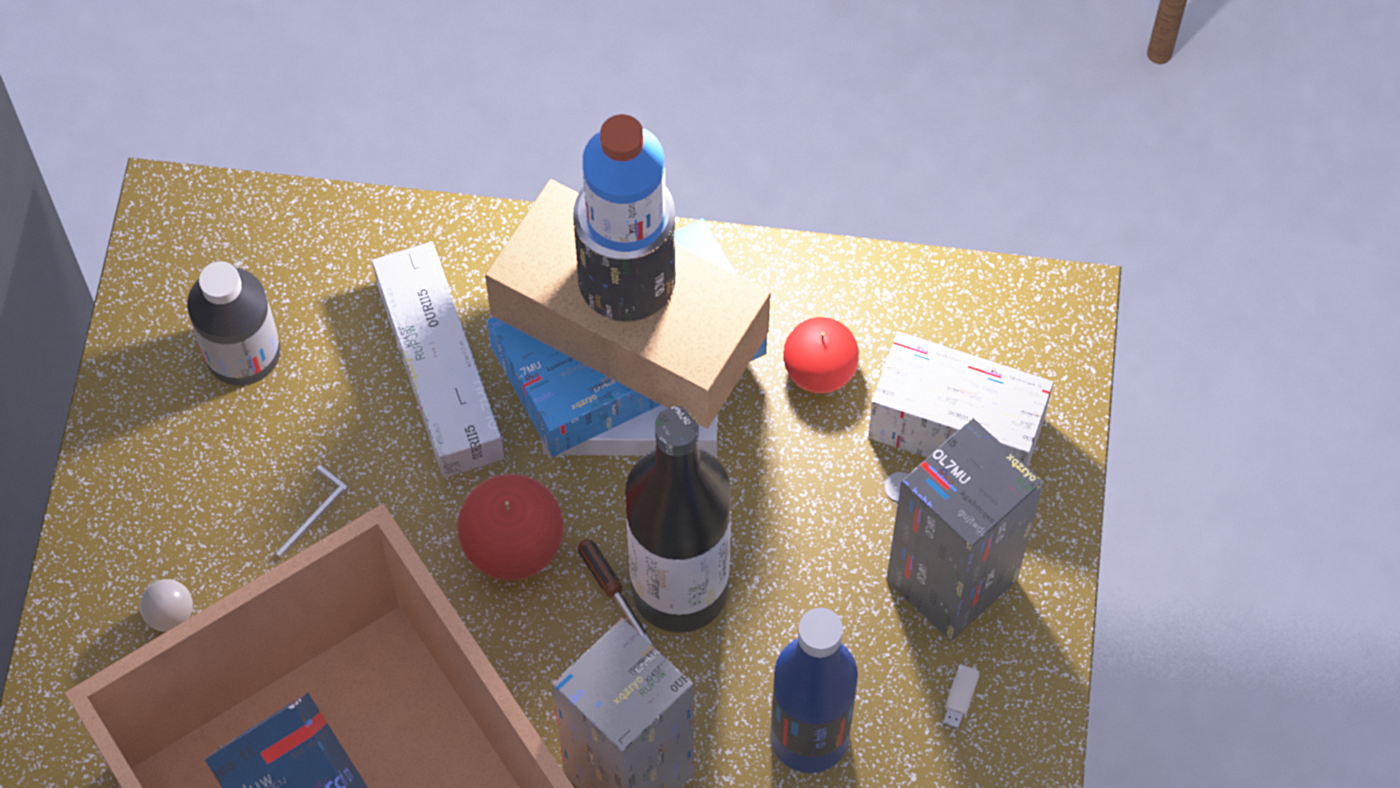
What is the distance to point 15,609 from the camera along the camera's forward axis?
2.607 meters

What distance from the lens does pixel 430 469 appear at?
7.695 ft

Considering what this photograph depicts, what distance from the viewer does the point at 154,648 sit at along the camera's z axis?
210.2cm

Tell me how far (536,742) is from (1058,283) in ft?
2.050

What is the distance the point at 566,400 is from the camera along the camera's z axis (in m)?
2.281

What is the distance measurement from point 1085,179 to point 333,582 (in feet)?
4.160

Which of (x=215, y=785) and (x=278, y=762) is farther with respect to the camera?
(x=215, y=785)

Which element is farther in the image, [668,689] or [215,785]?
[215,785]

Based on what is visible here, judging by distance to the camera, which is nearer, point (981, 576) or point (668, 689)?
point (668, 689)

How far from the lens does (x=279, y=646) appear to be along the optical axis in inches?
87.32

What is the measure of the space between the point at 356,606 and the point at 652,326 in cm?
30.7

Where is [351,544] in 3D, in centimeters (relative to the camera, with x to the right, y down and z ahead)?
(-25.1, 10.8, 214.5)

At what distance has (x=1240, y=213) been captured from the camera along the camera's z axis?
316.8 cm

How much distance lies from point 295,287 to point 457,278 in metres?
0.131

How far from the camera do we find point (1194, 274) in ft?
10.294

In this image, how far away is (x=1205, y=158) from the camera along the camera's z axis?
3.196 metres

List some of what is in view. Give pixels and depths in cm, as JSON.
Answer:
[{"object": "bottle", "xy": [813, 695], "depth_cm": 210.0}]

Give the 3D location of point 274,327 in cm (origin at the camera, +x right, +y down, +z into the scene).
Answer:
(-33.6, -5.3, 235.6)
